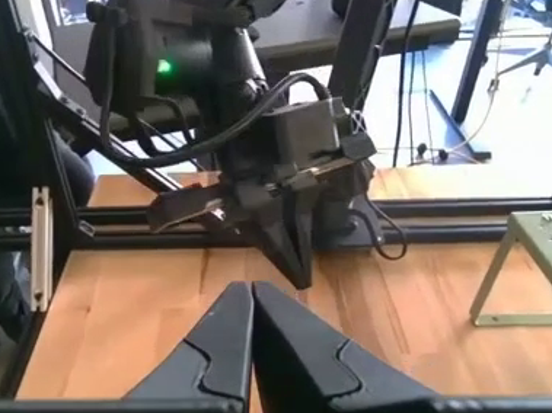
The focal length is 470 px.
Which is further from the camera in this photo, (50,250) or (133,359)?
(50,250)

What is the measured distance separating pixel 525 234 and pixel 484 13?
2.25 meters

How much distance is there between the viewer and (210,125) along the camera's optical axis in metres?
0.35

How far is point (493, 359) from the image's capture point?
0.52 meters

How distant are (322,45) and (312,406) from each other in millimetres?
872

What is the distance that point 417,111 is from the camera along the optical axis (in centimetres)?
280.1

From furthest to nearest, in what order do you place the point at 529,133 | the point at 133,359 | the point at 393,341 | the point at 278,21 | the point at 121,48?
the point at 529,133
the point at 278,21
the point at 393,341
the point at 133,359
the point at 121,48

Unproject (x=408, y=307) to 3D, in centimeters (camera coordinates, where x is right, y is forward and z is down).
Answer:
(15.2, 57.2, 11.9)

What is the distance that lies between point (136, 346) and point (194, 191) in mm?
271

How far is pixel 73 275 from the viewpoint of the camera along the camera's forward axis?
584mm

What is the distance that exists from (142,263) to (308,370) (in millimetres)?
575

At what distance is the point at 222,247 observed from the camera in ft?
2.10

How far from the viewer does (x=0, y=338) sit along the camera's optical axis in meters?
1.45

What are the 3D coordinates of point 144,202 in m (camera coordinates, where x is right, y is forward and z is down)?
(-0.202, 0.704, -0.006)

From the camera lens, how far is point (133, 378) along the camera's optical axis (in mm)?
473

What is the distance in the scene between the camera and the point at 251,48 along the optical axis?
34.9 centimetres

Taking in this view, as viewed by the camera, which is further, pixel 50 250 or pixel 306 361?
pixel 50 250

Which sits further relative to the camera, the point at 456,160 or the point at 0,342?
the point at 456,160

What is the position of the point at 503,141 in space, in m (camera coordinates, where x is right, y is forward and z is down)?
(1.153, 2.599, -0.332)

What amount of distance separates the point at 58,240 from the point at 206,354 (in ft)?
1.98

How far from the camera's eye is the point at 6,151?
0.58 metres

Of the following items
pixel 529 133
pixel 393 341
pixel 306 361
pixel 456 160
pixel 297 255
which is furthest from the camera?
pixel 529 133
